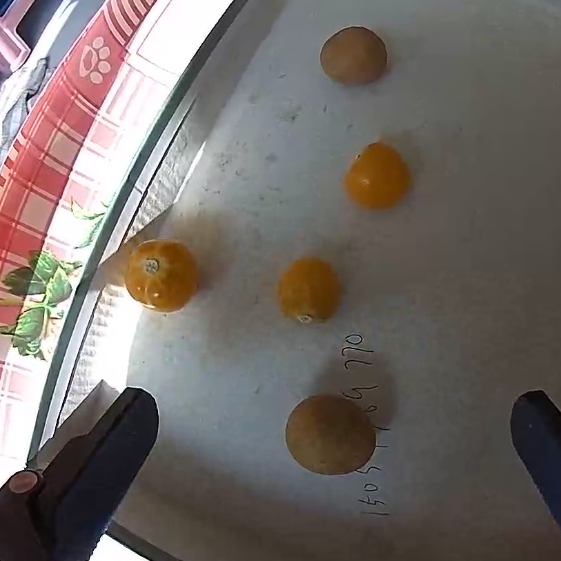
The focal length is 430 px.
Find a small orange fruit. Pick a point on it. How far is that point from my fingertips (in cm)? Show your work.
Where the fingertips would meet: at (331, 380), depth ≈ 13.1 cm
Small orange fruit: at (161, 275), depth ≈ 12.5 cm
Forward = object depth - fingertip depth = 12.5 - 13.1 = -0.6 cm
Right of the fingertips ≈ -5.3 cm
Down from the fingertips ≈ -3.3 cm
Total distance = √(forward² + right² + down²) = √((-0.6)² + (-5.3)² + (-3.3)²) = 6.3 cm
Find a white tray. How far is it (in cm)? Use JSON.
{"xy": [490, 288], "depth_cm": 14.0}
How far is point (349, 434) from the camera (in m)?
0.115
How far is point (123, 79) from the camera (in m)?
0.148
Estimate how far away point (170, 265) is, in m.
0.126
